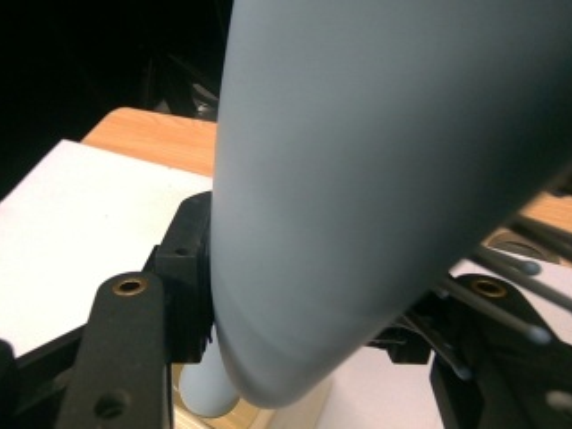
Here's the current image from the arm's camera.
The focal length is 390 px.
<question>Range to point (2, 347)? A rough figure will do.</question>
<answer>6 cm</answer>
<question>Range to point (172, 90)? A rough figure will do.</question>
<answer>151 cm</answer>
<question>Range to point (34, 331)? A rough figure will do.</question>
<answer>33 cm</answer>
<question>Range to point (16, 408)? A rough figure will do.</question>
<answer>6 cm</answer>
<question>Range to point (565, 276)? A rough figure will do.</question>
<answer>29 cm</answer>
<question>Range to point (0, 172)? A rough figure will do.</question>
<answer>98 cm</answer>
